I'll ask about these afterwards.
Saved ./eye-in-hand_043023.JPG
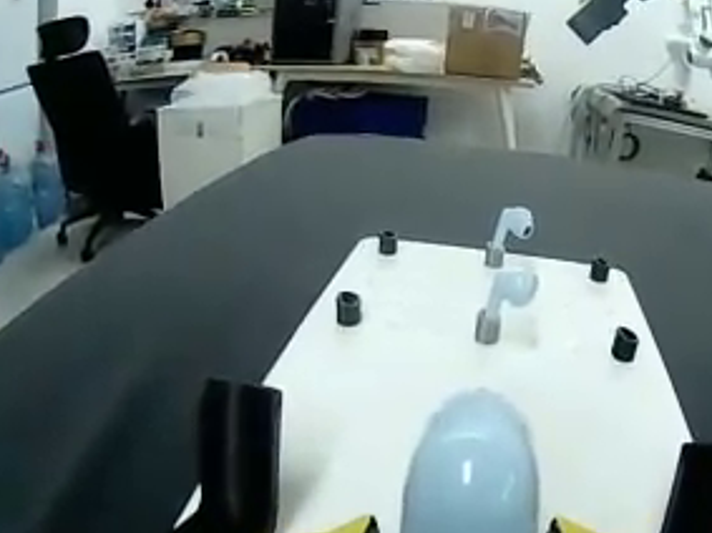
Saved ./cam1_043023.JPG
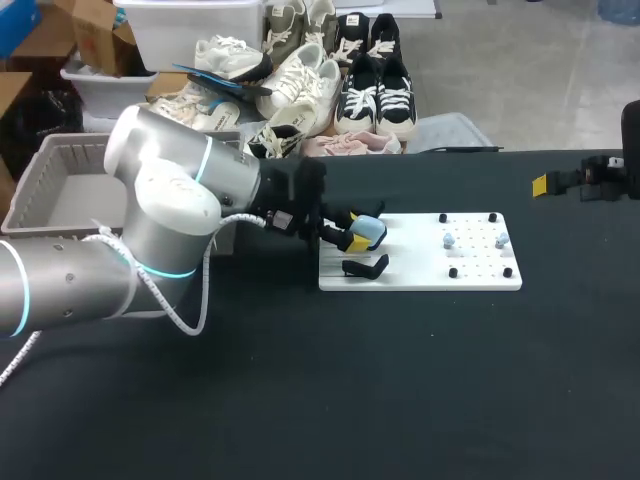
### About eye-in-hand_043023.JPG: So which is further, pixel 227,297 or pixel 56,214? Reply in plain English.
Pixel 56,214 lies farther out.

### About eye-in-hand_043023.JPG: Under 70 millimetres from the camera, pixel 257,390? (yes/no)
No.

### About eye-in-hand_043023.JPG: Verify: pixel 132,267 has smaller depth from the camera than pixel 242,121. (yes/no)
Yes.

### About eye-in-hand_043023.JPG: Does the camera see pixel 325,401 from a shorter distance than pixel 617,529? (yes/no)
No.

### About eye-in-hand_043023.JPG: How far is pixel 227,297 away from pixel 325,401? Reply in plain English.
Somewhere around 109 millimetres.

